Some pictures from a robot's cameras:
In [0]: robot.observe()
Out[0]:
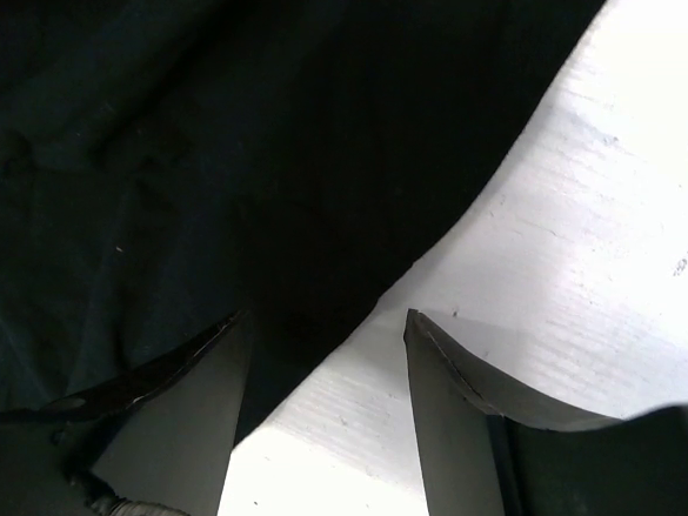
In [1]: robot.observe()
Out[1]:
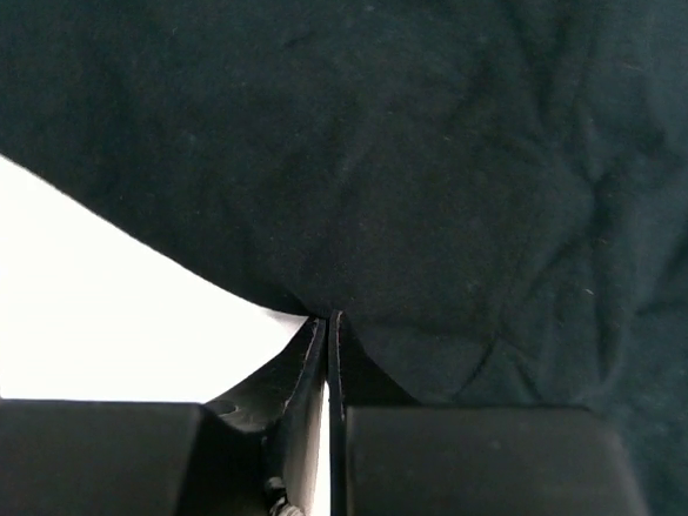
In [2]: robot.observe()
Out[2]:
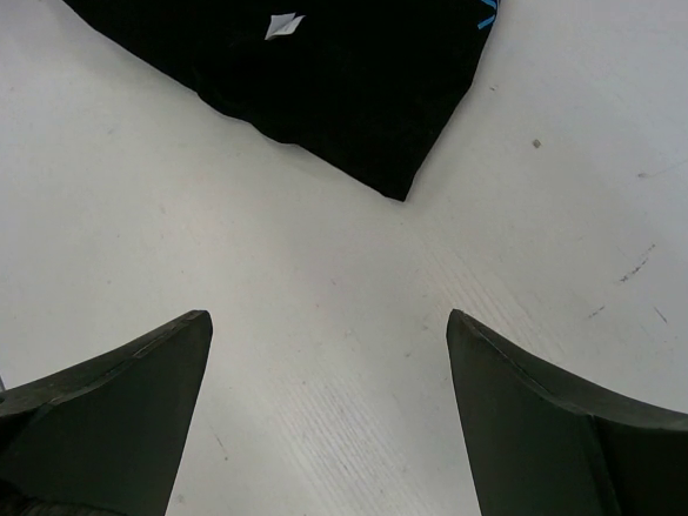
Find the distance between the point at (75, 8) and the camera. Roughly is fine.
around 48 cm
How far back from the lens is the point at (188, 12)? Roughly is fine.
around 44 cm
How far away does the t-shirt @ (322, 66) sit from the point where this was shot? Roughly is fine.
around 37 cm
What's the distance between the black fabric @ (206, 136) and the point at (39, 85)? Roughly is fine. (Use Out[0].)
around 7 cm
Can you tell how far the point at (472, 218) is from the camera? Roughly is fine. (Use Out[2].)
around 34 cm
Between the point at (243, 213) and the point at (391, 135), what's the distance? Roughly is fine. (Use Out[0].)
around 6 cm
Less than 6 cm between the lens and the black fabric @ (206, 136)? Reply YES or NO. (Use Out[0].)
NO
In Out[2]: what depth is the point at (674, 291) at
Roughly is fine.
around 30 cm
